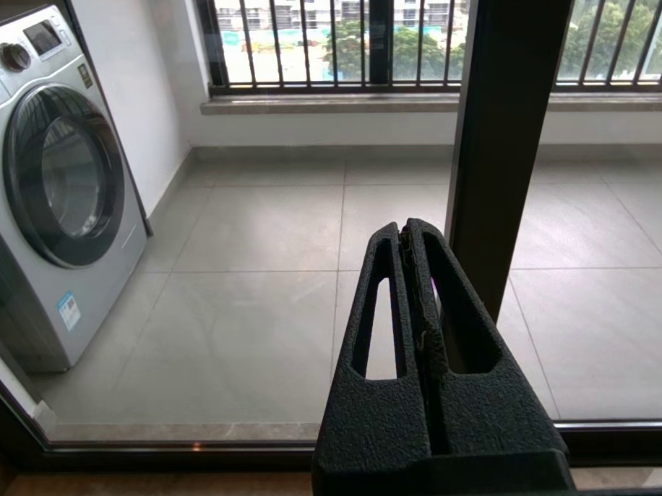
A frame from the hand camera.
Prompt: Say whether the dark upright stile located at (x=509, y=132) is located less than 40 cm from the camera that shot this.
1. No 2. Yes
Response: 1.

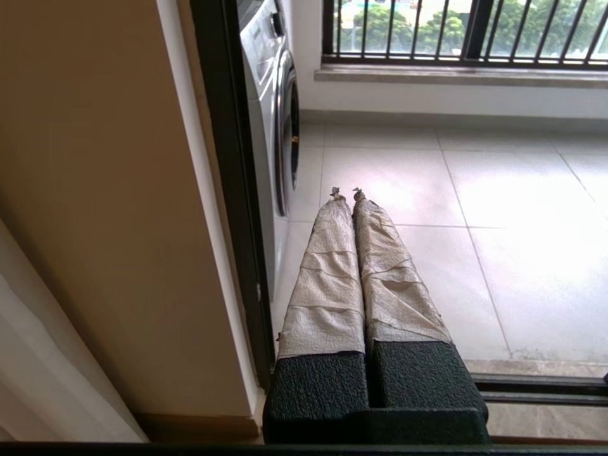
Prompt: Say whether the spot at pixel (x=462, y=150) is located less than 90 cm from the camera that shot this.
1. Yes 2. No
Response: 2.

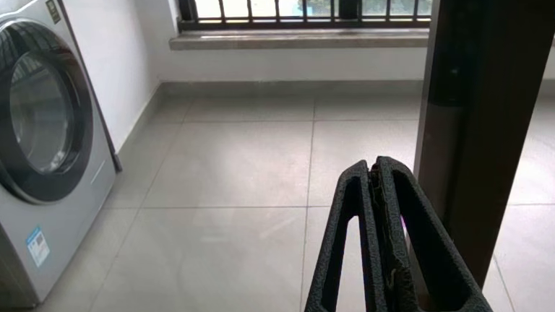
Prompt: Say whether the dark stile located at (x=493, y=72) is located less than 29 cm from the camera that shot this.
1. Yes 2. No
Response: 2.

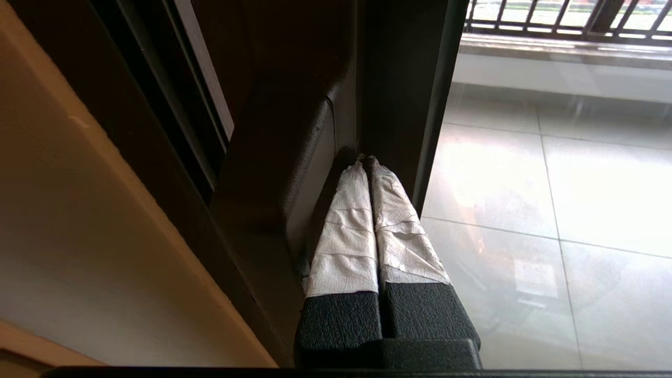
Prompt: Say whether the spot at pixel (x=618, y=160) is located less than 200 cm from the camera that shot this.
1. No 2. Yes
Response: 2.

